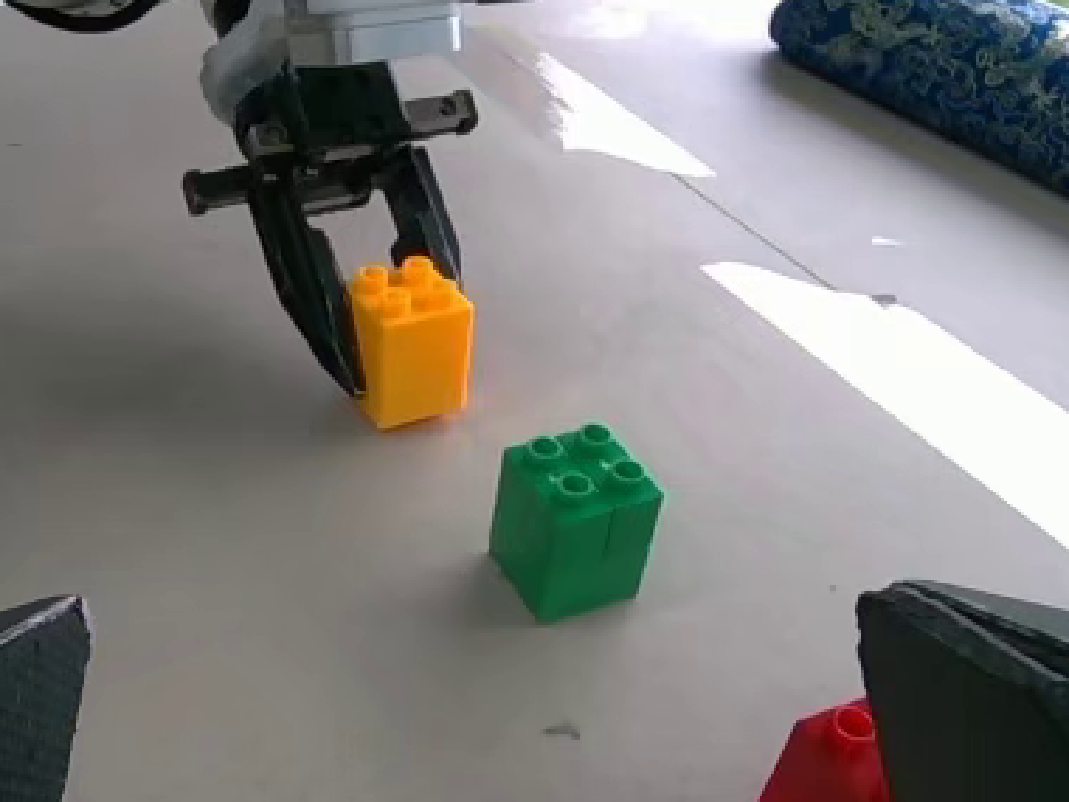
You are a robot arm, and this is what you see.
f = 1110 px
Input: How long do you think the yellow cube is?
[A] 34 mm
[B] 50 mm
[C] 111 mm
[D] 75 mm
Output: [B] 50 mm
